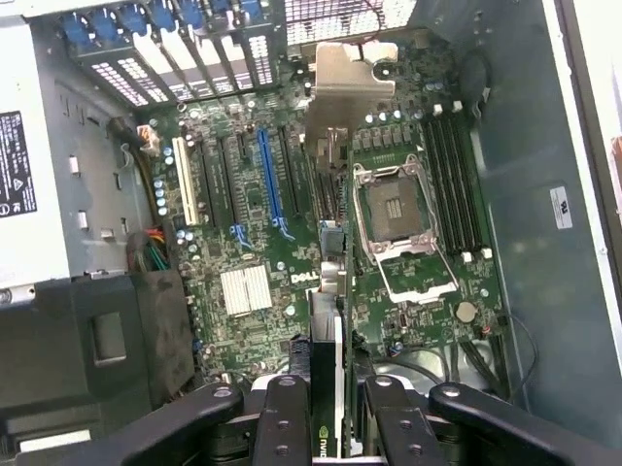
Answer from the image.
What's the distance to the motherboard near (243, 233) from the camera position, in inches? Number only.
14.8
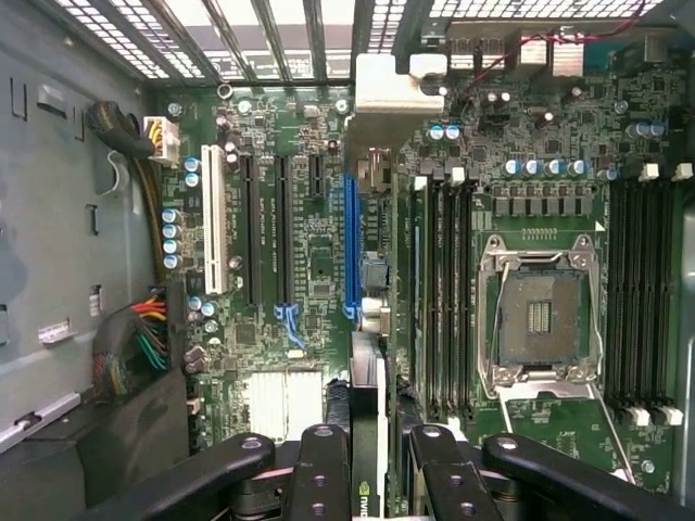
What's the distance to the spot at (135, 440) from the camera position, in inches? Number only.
7.3
